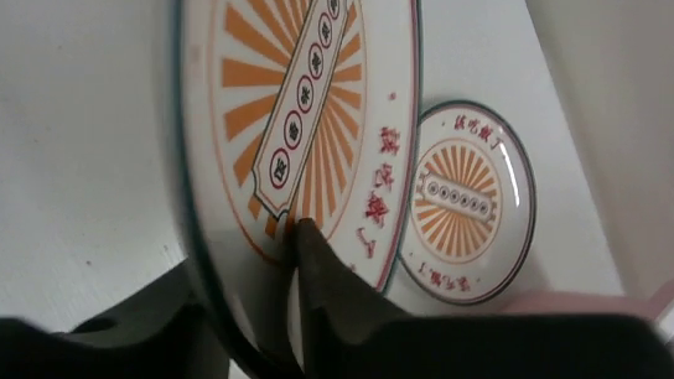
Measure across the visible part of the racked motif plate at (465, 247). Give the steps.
Real span: about 17.7 cm
Opposite edges: (457, 304), (487, 108)
Span in pixels = sqrt((487 - 457)^2 + (304 - 108)^2) = 198 px
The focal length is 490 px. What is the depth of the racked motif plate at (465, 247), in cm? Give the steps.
Depth = focal length * real span / span in pixels = 490 * 17.7 / 198 = 43.8 cm
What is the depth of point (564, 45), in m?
0.499
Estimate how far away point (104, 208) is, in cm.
30.8
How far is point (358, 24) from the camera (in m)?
0.186
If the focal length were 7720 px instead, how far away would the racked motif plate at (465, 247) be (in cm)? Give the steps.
Depth = focal length * real span / span in pixels = 7720 * 17.7 / 198 = 690.1 cm
